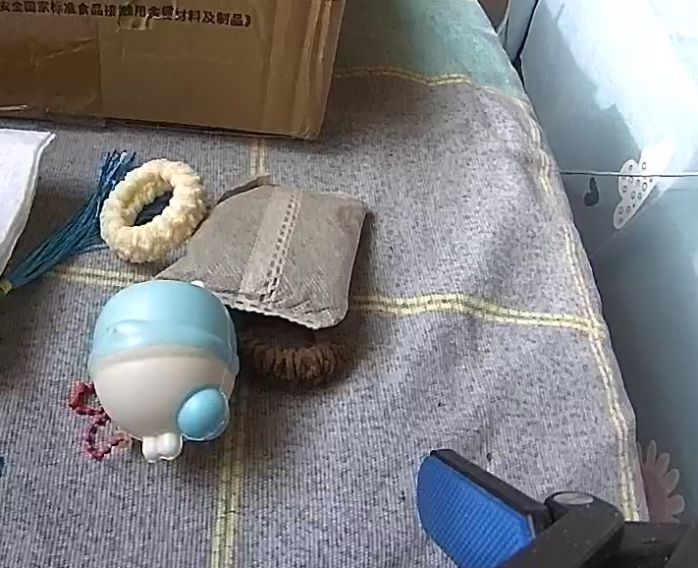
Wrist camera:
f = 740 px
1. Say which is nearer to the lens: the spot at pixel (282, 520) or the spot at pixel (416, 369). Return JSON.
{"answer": "spot at pixel (282, 520)"}
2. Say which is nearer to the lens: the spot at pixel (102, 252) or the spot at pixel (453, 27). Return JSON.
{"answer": "spot at pixel (102, 252)"}
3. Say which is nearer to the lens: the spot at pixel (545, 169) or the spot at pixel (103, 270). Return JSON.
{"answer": "spot at pixel (103, 270)"}
